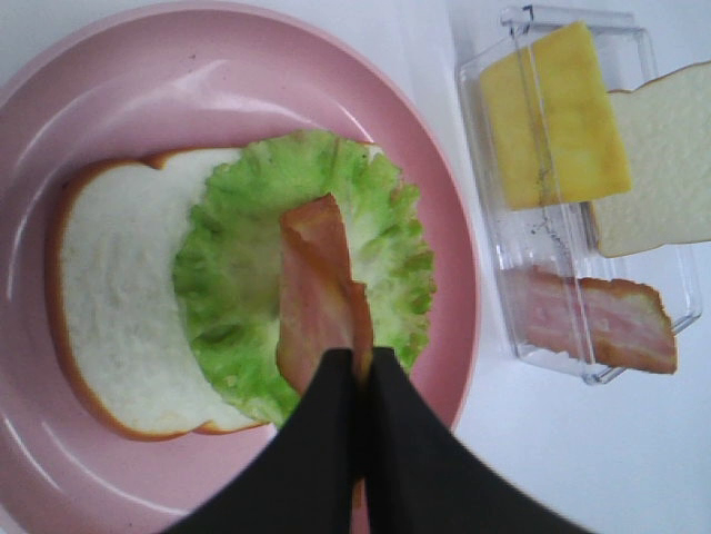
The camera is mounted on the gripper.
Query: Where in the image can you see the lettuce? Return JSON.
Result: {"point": [234, 268]}
